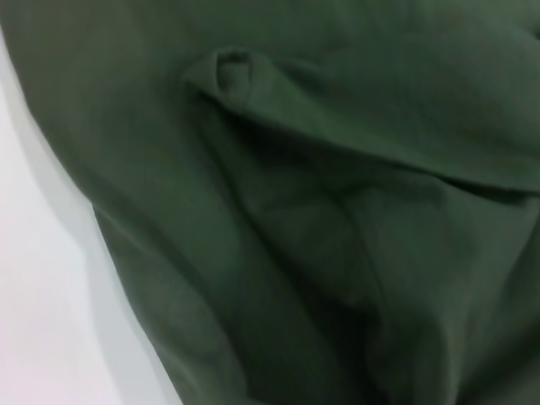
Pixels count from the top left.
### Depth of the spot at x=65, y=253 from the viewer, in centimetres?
Roughly 18.1 centimeters.

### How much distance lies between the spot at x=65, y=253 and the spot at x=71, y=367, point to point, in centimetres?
That's roughly 3.6 centimeters.

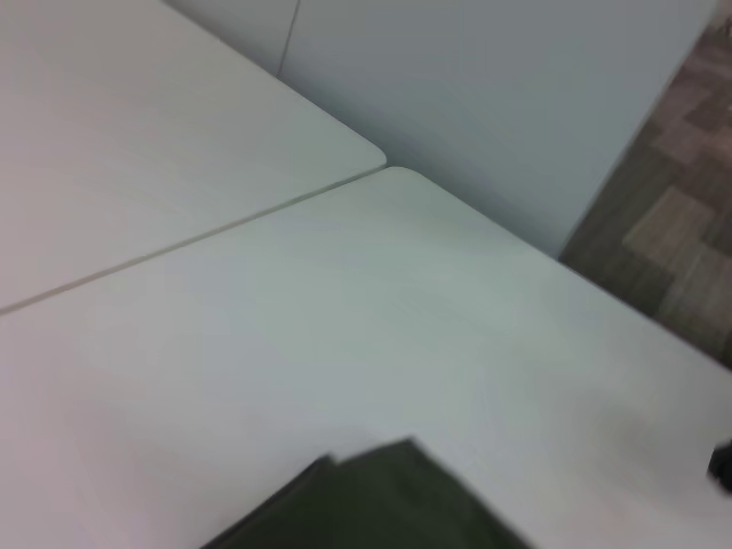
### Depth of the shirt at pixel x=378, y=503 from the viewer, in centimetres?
Roughly 37.6 centimeters.

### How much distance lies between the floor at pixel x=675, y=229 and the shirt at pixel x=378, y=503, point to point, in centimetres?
That's roughly 229.5 centimeters.

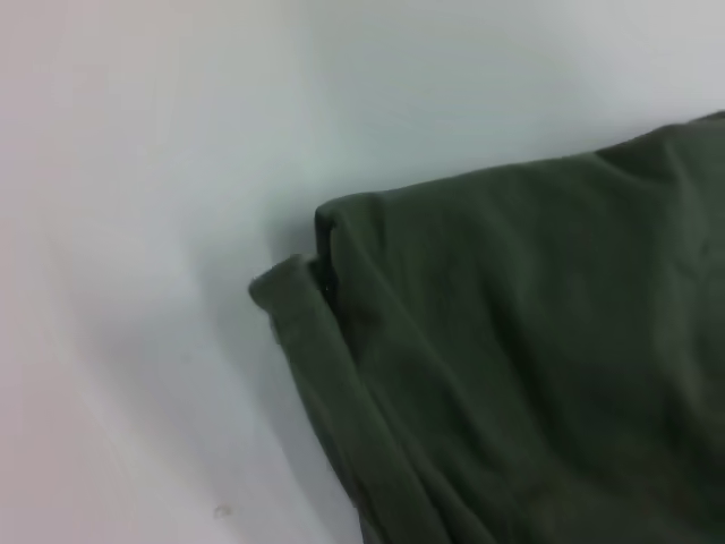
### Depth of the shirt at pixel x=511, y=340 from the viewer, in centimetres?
Roughly 22.2 centimeters.

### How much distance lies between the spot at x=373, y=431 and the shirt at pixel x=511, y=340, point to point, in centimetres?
That's roughly 5.5 centimeters.

